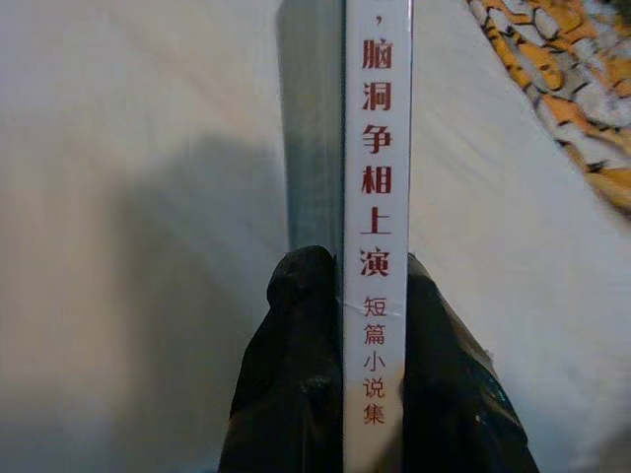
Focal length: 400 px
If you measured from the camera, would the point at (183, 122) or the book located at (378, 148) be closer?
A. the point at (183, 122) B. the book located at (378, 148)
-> B.
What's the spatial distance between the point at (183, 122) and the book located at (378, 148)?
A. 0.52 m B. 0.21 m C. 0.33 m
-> B.
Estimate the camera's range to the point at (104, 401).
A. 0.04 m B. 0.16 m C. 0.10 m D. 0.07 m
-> B.
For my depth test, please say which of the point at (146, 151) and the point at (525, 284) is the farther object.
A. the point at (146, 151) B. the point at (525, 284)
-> B.
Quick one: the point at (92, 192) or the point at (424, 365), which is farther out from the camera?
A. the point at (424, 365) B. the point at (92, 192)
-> B.
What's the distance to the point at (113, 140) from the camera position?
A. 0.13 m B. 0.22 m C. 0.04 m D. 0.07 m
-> B.
